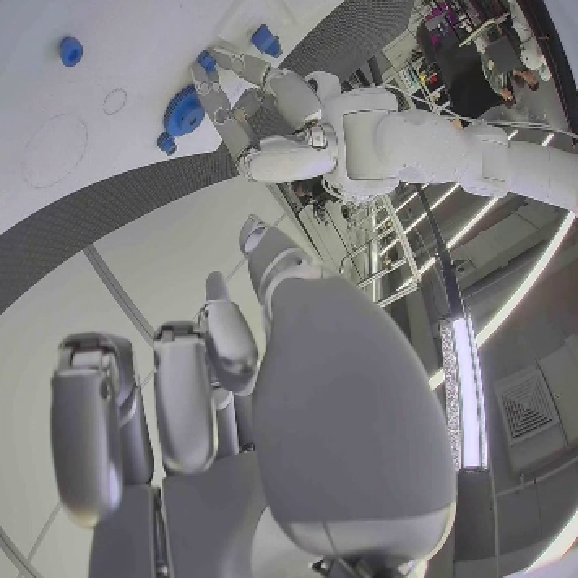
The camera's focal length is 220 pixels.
Question: Can you tell me which is farther away, point (263,130) or point (275,211)?
[a] point (263,130)
[b] point (275,211)
Answer: [b]

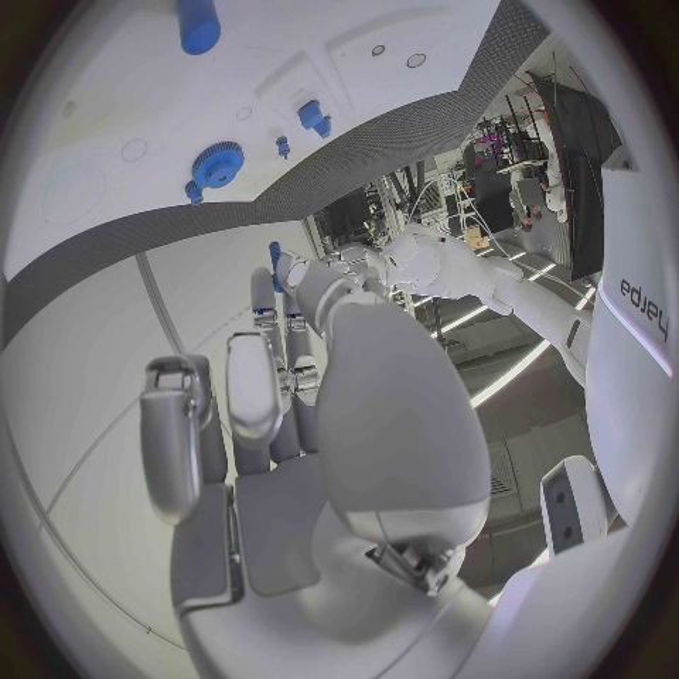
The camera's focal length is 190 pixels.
Question: Can you tell me which is farther away, point (244,283) or point (327,200)?
[a] point (327,200)
[b] point (244,283)
Answer: [b]

